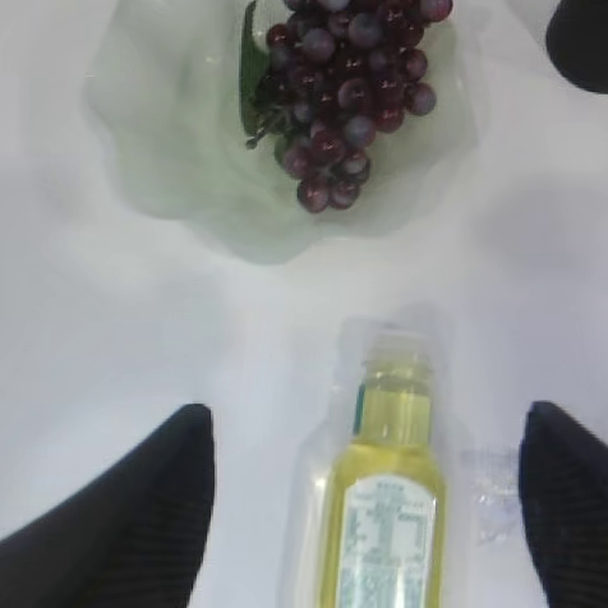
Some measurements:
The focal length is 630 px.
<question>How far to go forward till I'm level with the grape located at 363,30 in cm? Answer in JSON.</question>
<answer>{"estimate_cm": 26.9}</answer>
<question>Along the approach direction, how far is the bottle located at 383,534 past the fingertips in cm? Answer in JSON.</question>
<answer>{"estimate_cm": 13.4}</answer>
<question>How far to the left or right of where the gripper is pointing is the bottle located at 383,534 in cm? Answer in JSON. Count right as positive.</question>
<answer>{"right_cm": 0.9}</answer>
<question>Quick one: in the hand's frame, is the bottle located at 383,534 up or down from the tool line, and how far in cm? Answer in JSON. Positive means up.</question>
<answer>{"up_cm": -14.1}</answer>
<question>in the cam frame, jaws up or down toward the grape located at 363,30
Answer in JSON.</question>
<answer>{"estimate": "up"}</answer>
